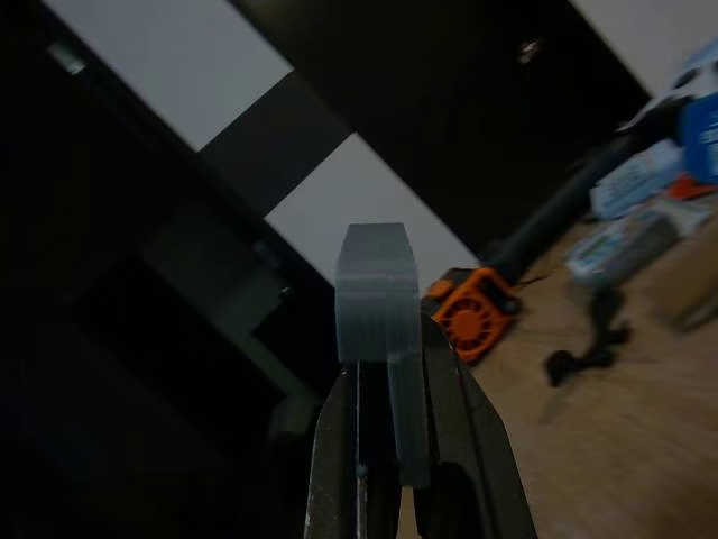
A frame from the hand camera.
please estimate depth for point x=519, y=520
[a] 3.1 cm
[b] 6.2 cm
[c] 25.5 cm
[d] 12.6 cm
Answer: b
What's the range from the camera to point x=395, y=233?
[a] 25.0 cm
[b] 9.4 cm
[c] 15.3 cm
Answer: b
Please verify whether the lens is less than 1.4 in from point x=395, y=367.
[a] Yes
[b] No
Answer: b
